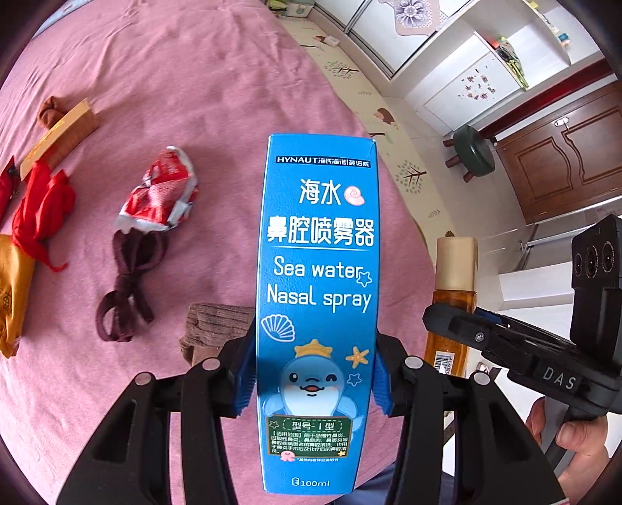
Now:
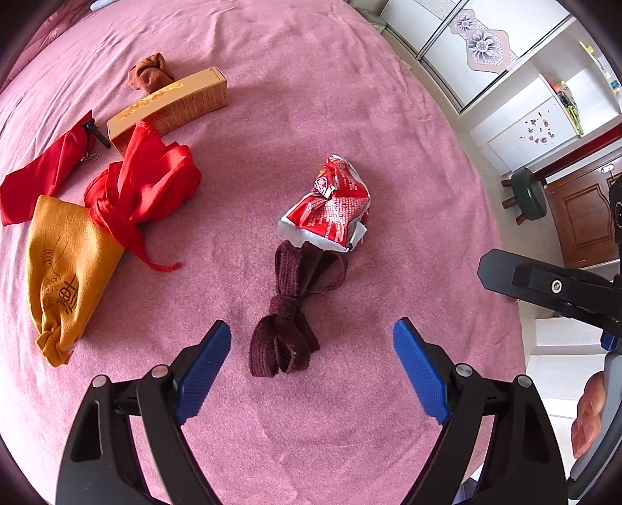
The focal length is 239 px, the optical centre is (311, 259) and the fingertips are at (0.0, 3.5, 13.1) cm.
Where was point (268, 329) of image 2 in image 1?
[109, 303]
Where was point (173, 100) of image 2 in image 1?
[56, 138]
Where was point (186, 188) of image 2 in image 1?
[62, 207]
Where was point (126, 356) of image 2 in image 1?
[47, 342]
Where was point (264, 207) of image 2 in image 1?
[115, 206]
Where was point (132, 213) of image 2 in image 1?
[34, 233]
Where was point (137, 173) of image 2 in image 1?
[32, 204]
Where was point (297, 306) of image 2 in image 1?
[132, 282]
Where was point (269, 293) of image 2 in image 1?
[116, 274]
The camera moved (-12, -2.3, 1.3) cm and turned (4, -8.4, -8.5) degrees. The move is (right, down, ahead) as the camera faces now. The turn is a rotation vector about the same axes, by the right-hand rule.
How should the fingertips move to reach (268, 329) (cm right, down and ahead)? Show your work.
In image 1: (109, 303)
Lens distortion: too large to triangulate
Depth: about 14.6 cm
Right of the camera: about -2.8 cm
Down from the camera: about 4.5 cm
From the fingertips = (right, down, depth) - fingertips = (-2.8, 4.5, 14.6) - (0.0, 3.5, 13.1) = (-2.8, 1.0, 1.5) cm
Would the fingertips close on that exact spot? maybe
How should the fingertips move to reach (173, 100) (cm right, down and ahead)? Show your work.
In image 1: (56, 138)
Lens distortion: too large to triangulate
Depth: about 15.4 cm
Right of the camera: about -12.5 cm
Down from the camera: about -14.5 cm
From the fingertips = (right, down, depth) - fingertips = (-12.5, -14.5, 15.4) - (0.0, 3.5, 13.1) = (-12.5, -18.0, 2.3) cm
Would the fingertips close on that exact spot? no
